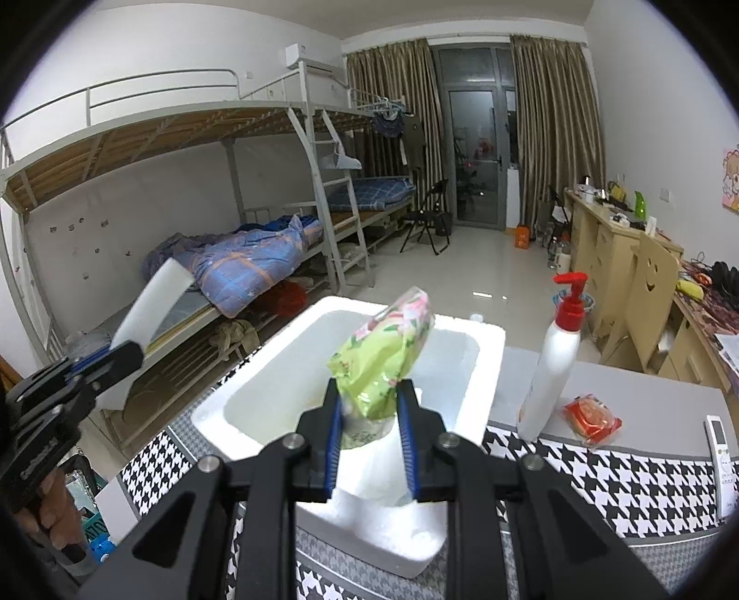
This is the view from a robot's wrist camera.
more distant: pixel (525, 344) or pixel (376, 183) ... pixel (376, 183)
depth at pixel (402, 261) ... 2.75 metres
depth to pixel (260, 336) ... 1.84 metres
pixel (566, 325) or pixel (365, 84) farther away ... pixel (365, 84)
